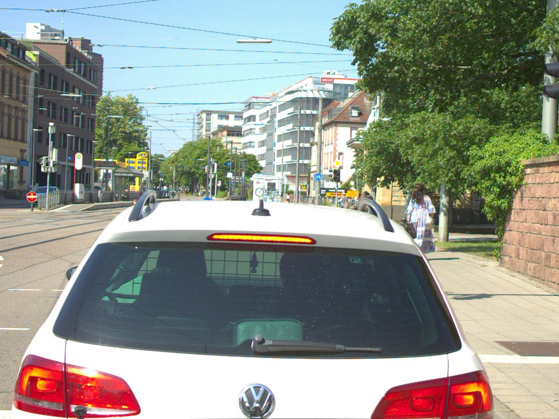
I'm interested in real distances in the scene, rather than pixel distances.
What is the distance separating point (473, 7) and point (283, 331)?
68.5 feet

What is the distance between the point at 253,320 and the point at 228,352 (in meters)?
0.27

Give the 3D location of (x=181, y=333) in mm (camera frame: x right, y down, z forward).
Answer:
(-297, 374, 3632)

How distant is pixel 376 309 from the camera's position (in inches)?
151

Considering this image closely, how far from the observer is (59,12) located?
27.4 m

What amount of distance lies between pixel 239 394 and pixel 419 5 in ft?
76.1

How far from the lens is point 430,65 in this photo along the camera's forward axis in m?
29.2

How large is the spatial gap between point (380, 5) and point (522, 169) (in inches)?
241

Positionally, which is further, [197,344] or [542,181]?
[542,181]

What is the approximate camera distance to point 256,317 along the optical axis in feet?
12.3

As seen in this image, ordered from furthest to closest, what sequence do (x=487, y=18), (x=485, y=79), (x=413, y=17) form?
(x=485, y=79) → (x=413, y=17) → (x=487, y=18)

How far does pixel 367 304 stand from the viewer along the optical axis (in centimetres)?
380

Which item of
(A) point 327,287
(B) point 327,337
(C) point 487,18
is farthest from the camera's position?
(C) point 487,18

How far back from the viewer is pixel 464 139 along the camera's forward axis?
38.6 m

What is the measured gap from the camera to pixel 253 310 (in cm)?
388

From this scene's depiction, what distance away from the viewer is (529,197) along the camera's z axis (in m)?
21.6

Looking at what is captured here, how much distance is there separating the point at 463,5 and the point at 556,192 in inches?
302

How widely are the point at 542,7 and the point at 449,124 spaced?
1280 centimetres

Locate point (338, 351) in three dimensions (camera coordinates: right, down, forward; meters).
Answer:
(0.18, 0.43, 3.66)

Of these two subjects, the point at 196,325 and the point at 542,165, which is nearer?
the point at 196,325

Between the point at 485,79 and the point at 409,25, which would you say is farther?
the point at 485,79

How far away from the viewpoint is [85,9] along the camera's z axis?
27.2 m

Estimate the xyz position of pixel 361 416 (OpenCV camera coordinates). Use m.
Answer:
(0.25, 0.62, 3.61)
